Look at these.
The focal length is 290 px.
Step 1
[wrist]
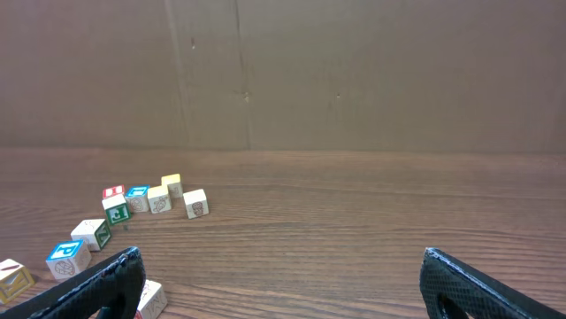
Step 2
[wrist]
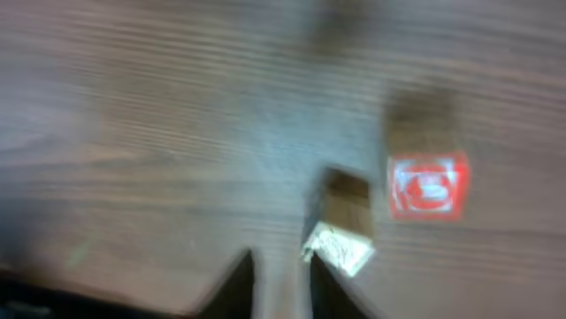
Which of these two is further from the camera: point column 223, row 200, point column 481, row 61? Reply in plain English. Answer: The more distant is point column 223, row 200.
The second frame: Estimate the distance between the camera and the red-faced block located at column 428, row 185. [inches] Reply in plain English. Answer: 4.8 inches or so.
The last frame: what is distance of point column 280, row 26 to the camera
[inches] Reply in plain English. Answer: Its depth is about 4.9 inches.
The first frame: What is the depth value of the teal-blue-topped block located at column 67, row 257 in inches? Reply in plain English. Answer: Somewhere near 12.9 inches.
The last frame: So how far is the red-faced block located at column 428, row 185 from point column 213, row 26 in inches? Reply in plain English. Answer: approx 4.6 inches
